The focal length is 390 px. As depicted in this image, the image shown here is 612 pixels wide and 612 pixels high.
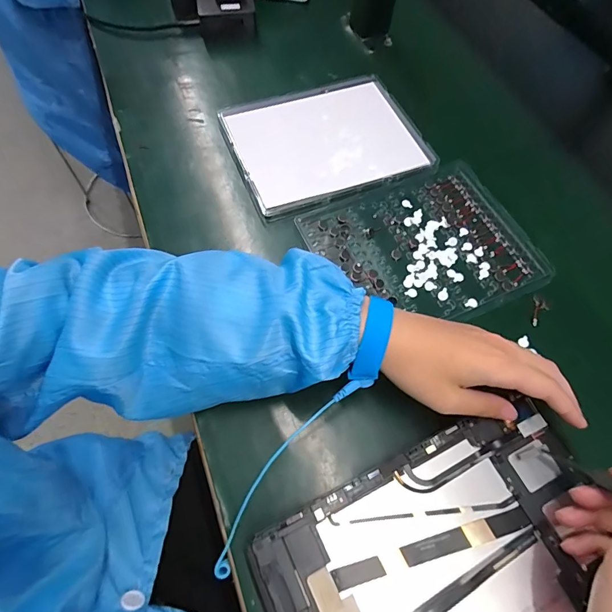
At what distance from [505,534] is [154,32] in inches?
28.43

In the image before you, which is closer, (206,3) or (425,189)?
(425,189)

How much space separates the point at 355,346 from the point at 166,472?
1.045ft

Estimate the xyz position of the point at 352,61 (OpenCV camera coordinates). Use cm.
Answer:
(6.7, -35.1, 56.8)

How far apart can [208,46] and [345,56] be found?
0.191m

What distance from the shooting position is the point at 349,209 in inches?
16.66

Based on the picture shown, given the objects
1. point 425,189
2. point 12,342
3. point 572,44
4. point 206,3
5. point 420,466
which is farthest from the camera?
point 572,44

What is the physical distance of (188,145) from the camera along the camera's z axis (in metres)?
0.466

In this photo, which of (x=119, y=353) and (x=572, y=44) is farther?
(x=572, y=44)

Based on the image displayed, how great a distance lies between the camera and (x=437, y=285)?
0.387 metres

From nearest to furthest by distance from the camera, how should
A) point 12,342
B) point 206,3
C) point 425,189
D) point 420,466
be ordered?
point 12,342 → point 420,466 → point 425,189 → point 206,3

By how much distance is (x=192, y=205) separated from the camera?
1.395 feet

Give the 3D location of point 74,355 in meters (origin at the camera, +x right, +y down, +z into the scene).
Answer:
(-0.160, 0.034, 0.273)

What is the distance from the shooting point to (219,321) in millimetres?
283

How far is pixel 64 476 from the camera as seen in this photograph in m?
0.327

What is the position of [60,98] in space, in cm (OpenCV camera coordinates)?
(-60.0, -50.6, 96.5)

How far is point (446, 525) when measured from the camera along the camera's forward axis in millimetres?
274

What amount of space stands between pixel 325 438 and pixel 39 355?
220 mm

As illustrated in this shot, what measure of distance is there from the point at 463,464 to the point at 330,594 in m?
0.128

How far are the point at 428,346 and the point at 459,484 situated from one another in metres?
0.104

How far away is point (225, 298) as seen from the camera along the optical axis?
11.16 inches

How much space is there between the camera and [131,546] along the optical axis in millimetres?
391

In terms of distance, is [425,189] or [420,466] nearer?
[420,466]
